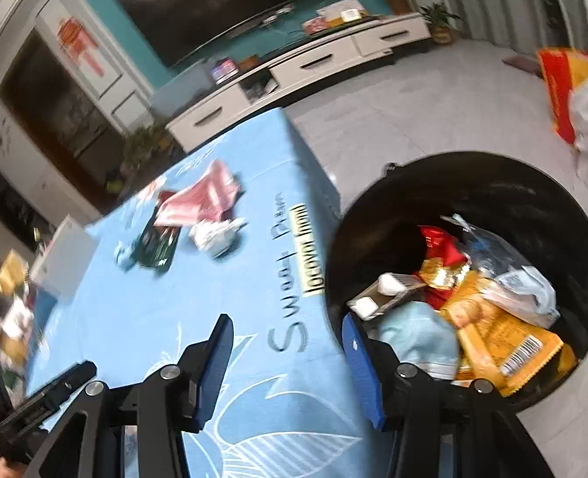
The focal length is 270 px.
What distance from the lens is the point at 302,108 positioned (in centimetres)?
160.0

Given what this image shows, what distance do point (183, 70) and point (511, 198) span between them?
2169 millimetres

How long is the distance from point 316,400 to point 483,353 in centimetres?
13.3

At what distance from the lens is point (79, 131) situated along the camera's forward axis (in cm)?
273.8

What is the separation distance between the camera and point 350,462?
112 millimetres

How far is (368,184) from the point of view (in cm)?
89.0

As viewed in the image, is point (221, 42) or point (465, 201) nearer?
point (465, 201)

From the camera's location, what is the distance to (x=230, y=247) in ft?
0.928

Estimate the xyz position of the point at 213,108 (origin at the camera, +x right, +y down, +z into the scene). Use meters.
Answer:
(-0.544, -0.899, 1.643)

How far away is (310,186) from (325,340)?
0.618 ft

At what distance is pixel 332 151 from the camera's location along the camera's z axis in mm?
1121

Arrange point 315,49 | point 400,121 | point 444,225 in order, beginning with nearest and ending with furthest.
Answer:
point 444,225 < point 400,121 < point 315,49

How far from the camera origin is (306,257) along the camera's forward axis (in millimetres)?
225

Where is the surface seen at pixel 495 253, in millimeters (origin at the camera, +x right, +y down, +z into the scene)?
(194, 11, 207)

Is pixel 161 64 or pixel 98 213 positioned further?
pixel 98 213

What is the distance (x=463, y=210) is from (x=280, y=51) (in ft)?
5.851

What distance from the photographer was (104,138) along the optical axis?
9.469 feet

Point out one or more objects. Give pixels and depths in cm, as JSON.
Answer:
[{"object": "bin", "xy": [465, 173], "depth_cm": 21.5}]
